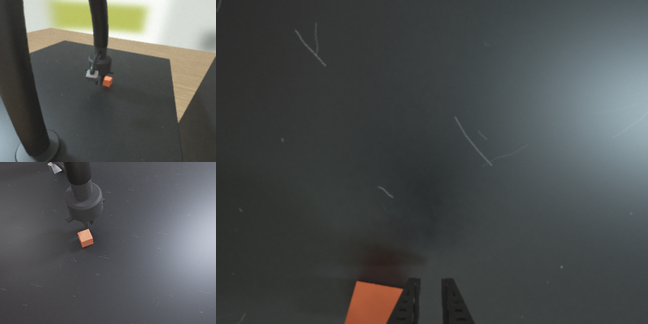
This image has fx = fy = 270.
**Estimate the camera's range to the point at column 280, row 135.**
11.8cm

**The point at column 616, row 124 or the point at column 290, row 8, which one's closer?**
the point at column 290, row 8

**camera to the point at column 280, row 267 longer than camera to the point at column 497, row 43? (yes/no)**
yes

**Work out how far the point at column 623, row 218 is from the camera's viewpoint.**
14.1cm

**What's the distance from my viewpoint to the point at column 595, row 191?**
13.3cm

